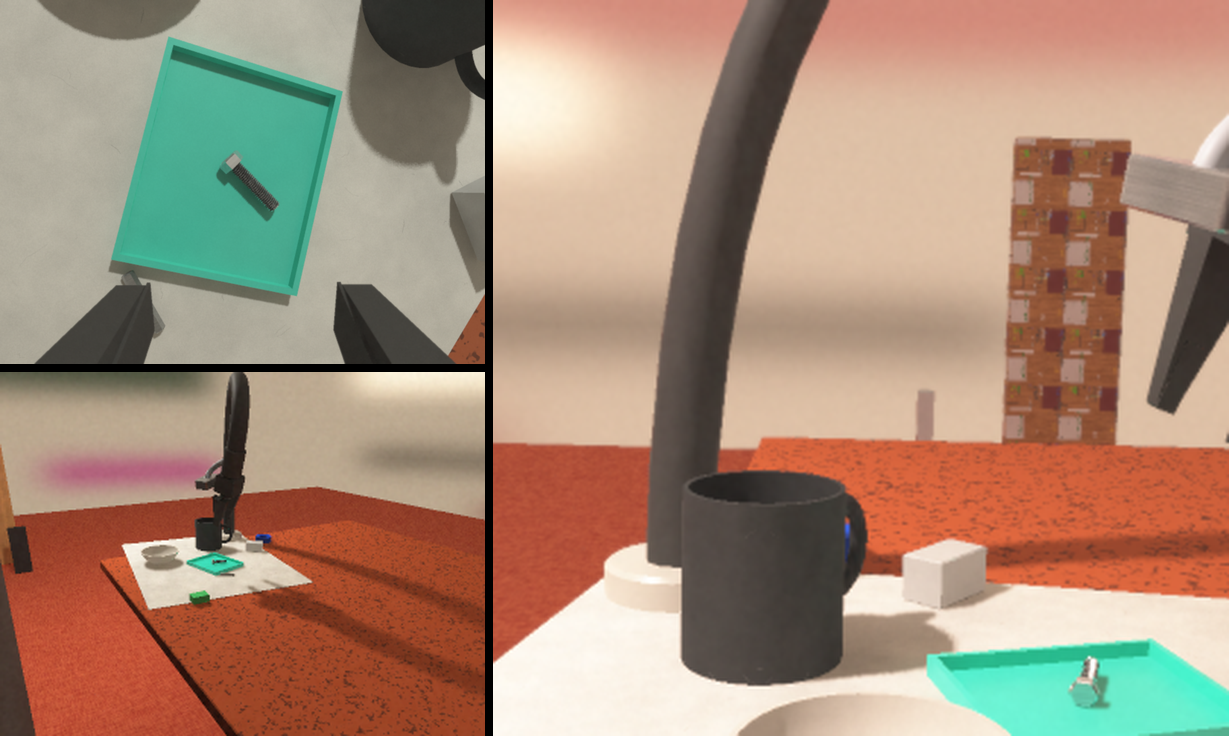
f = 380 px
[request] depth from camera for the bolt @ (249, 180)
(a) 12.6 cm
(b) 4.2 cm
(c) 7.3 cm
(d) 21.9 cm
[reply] (d) 21.9 cm
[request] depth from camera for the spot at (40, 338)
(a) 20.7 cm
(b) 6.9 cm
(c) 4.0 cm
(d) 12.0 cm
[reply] (a) 20.7 cm
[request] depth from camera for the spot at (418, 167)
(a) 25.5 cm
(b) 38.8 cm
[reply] (a) 25.5 cm
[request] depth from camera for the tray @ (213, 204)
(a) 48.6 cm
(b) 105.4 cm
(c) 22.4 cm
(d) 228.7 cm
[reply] (c) 22.4 cm
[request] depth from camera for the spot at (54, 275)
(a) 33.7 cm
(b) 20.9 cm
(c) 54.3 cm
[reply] (b) 20.9 cm
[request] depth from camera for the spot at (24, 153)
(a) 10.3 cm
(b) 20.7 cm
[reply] (b) 20.7 cm
